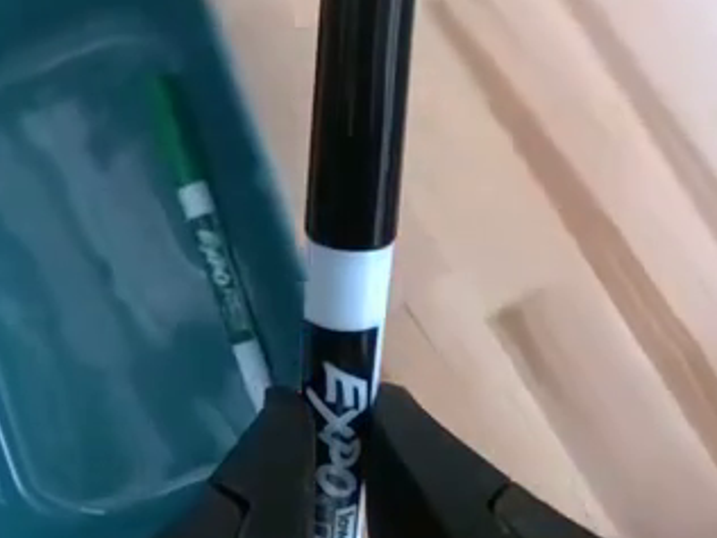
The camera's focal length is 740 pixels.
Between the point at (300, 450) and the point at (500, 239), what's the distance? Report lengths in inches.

8.4

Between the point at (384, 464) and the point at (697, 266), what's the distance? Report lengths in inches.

9.4

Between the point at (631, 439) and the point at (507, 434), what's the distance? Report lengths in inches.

1.8

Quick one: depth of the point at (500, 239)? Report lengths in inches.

11.2

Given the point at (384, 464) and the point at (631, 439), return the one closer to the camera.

point at (384, 464)

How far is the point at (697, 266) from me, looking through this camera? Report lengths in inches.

11.3

